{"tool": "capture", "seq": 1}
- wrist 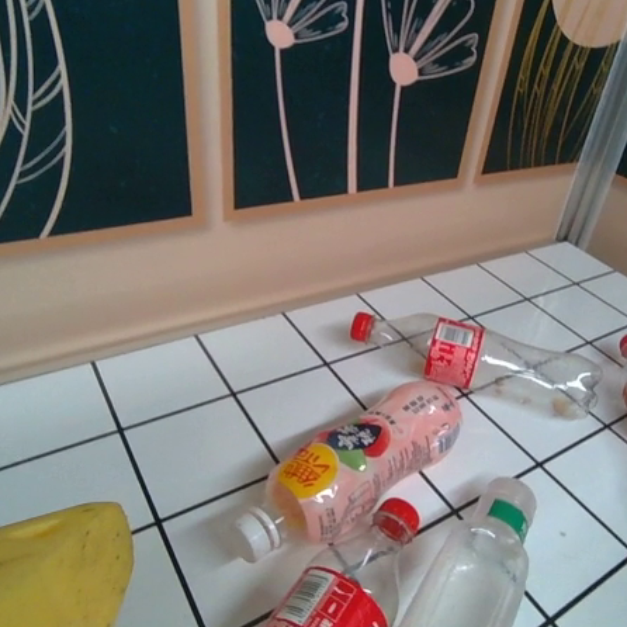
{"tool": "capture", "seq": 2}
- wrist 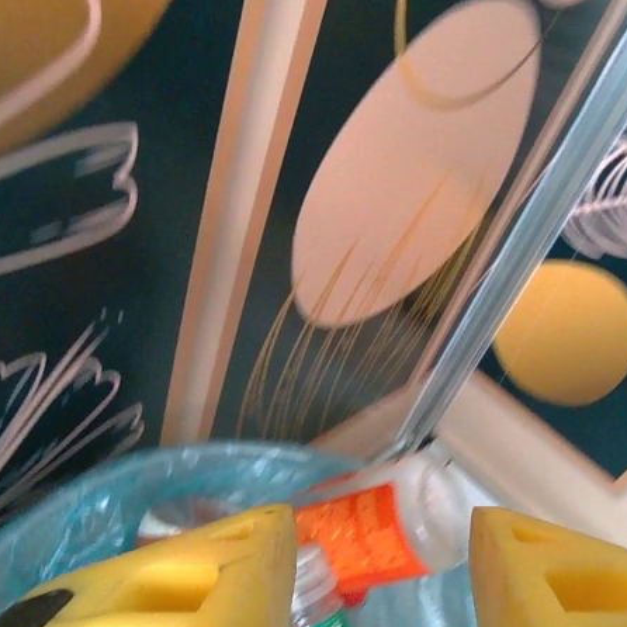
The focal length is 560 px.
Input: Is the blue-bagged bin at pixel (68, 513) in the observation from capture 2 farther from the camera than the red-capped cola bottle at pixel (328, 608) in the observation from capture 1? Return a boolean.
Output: False
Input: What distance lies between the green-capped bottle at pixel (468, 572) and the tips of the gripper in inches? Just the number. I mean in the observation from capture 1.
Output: 11.0
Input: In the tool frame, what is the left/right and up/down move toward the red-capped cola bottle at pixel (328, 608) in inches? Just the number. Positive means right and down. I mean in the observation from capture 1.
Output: [-1.1, 7.8]
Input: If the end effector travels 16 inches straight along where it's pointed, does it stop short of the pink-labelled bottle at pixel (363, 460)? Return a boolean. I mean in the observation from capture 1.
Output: False
